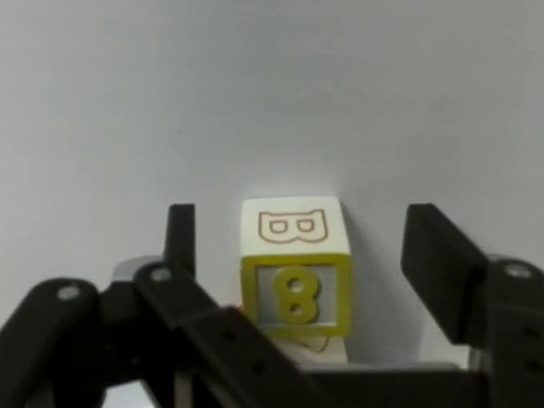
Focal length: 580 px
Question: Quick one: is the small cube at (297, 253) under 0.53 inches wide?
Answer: no

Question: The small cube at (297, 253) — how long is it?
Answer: approximately 1.6 inches

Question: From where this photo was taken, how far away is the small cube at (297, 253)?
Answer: approximately 6.0 inches

